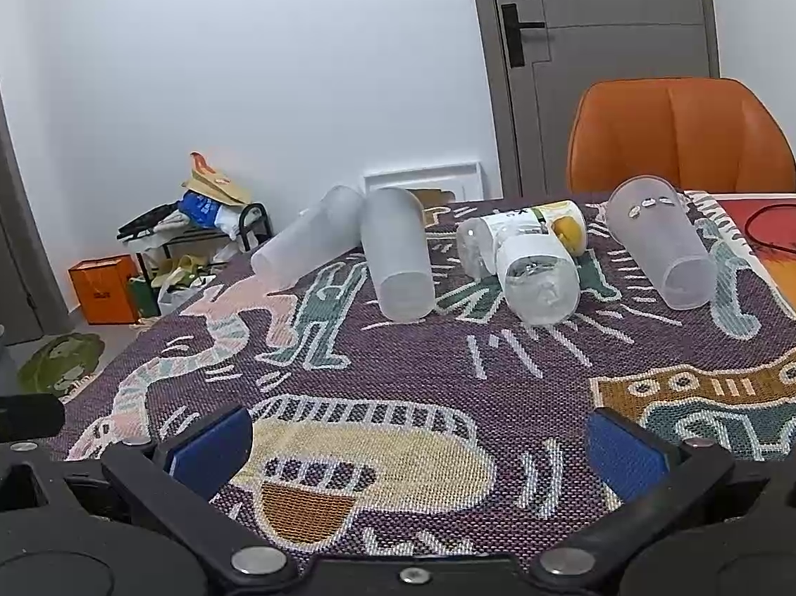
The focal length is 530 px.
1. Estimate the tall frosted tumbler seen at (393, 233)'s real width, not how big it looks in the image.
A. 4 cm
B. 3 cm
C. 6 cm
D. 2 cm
C.
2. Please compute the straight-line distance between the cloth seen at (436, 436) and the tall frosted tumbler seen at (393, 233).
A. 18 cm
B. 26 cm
B.
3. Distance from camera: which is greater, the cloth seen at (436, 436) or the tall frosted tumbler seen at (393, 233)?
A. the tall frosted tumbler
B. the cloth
A.
